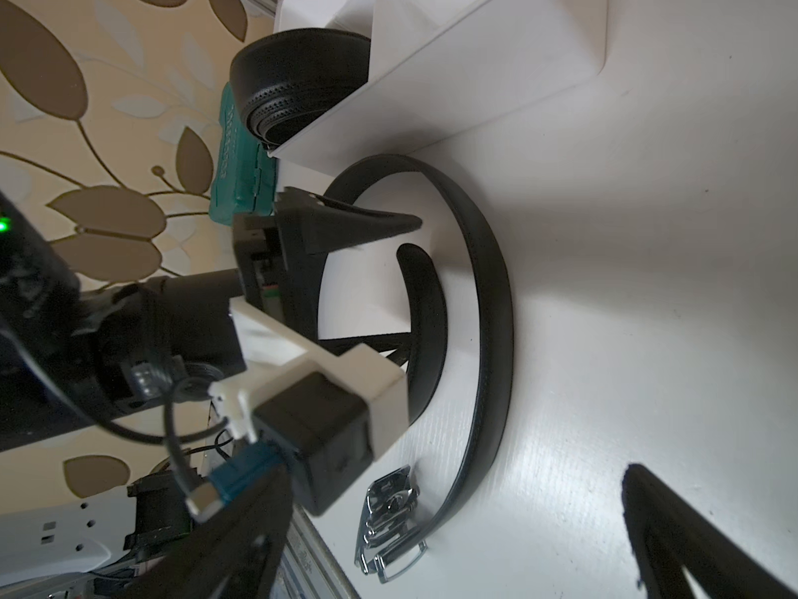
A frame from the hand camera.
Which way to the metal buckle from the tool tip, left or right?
Relative to my fingers, the metal buckle is on my left.
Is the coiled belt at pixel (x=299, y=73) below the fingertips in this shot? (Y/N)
N.
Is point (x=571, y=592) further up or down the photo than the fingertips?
In the photo, point (x=571, y=592) appears further down.
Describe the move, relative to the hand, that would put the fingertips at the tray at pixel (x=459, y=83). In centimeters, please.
The TCP reaches the tray after a tool-frame translation of 0.5 cm right, 10.4 cm up and 17.5 cm forward.
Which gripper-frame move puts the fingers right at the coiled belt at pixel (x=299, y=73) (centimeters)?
For the jaws to reach the coiled belt at pixel (x=299, y=73), they need to travel 12.1 cm left, 11.6 cm up and 25.0 cm forward.
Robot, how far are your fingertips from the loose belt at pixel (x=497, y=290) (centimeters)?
From the fingertips, the distance to the loose belt at pixel (x=497, y=290) comes to 12.8 cm.
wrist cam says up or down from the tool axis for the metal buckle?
The gripper, to aim squarely at the metal buckle, must move in the image down.
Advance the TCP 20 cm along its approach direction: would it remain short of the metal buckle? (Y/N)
N
